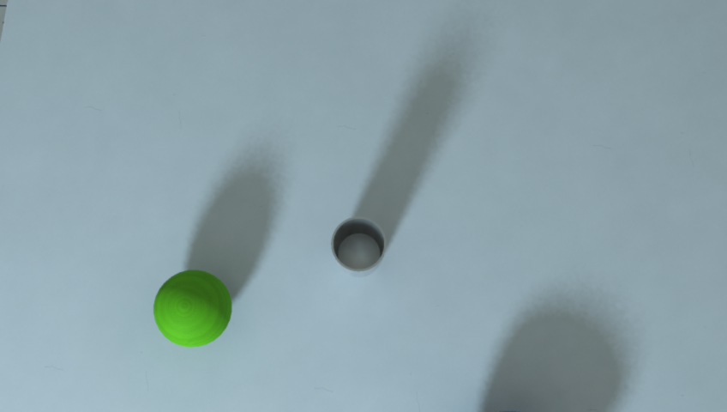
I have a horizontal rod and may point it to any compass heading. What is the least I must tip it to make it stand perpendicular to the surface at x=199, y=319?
approximately 60°
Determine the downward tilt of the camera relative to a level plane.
approximately 79°
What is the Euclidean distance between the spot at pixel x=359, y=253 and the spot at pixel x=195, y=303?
approximately 5 inches
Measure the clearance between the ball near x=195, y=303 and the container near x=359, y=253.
approximately 3 inches
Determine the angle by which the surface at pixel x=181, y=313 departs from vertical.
approximately 79°
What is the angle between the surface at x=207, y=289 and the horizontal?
approximately 44°
